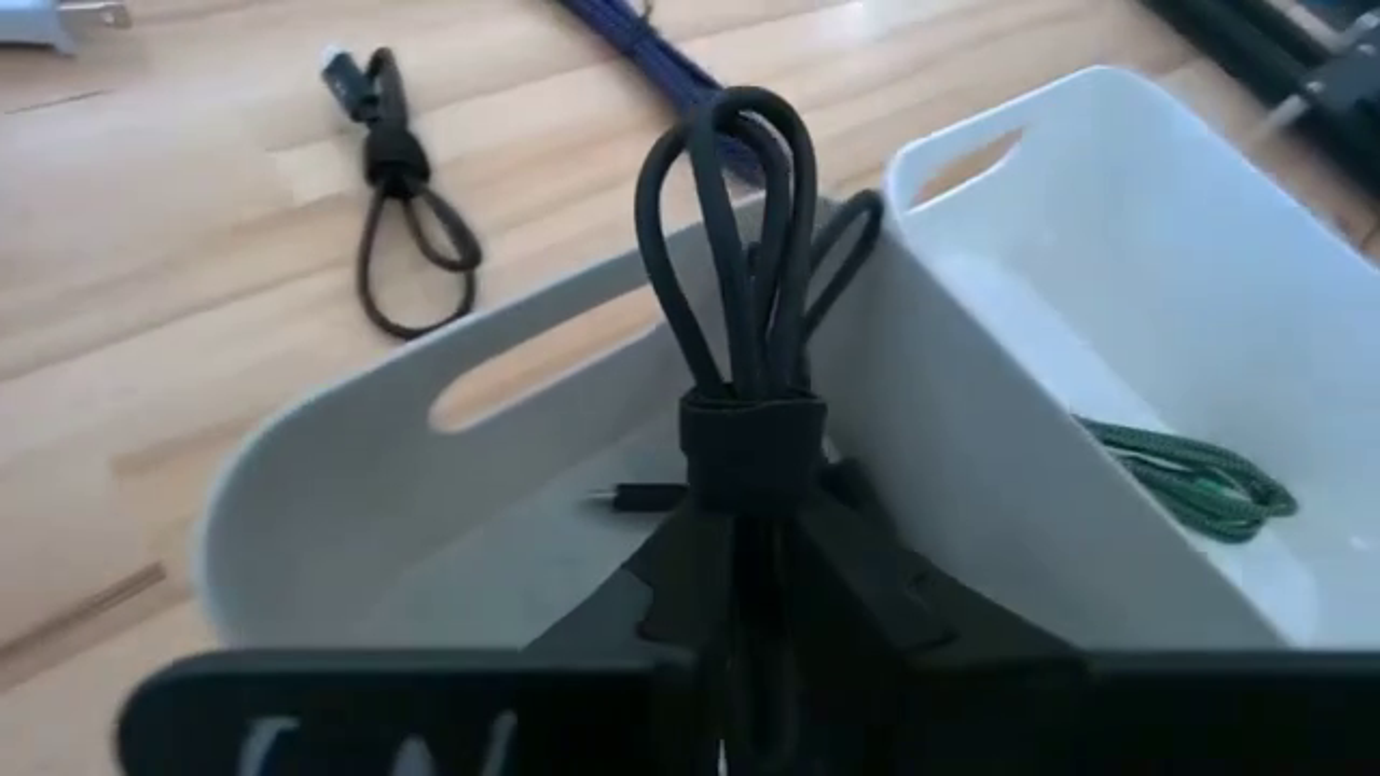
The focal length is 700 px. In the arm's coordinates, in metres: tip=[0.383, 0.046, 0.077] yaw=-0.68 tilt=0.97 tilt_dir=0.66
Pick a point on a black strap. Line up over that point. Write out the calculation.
Black strap: pixel (753, 432)
Spot straight below the gripper: (760, 515)
Gap right in the image: about -0.010 m
Gap up in the image: about 0.002 m
Image right, in the arm's axes = (cos(yaw), sin(yaw)) = (cos(-0.68), sin(-0.68)) = (0.778, -0.629)
Image up, in the arm's axes = (-sin(yaw), cos(yaw)) = (0.629, 0.778)
Move = gap right * image right + gap up * image up = -0.010 * (0.778, -0.629) + 0.002 * (0.629, 0.778) = (-0.007, 0.008) m
Goal = tip + move = (0.383, 0.046) + (-0.007, 0.008) = (0.376, 0.054) m
Distance to move = sqrt((-0.007)^2 + 0.008^2) = 0.011 m
Lined up to begin with (within 0.02 m)? 0.011 < 0.02, so yes
